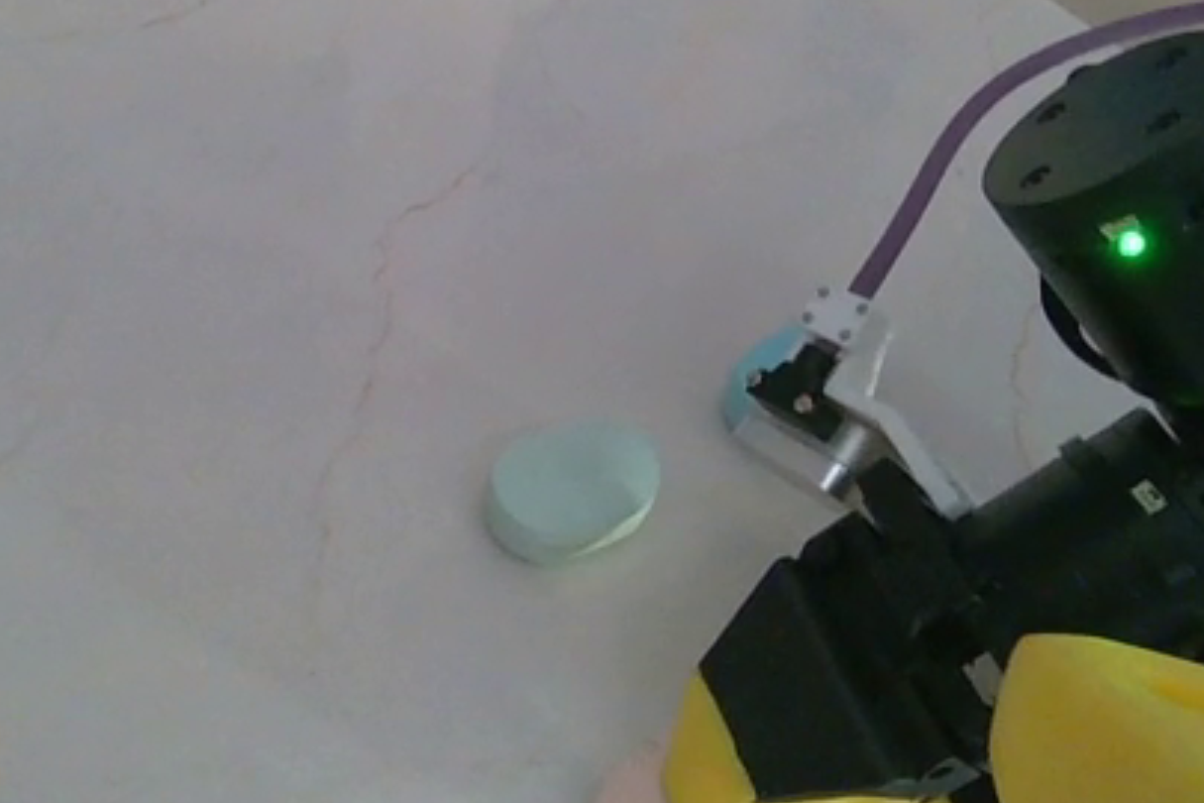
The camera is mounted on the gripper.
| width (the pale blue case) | 6.1 centimeters. |
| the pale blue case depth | 39.4 centimeters. |
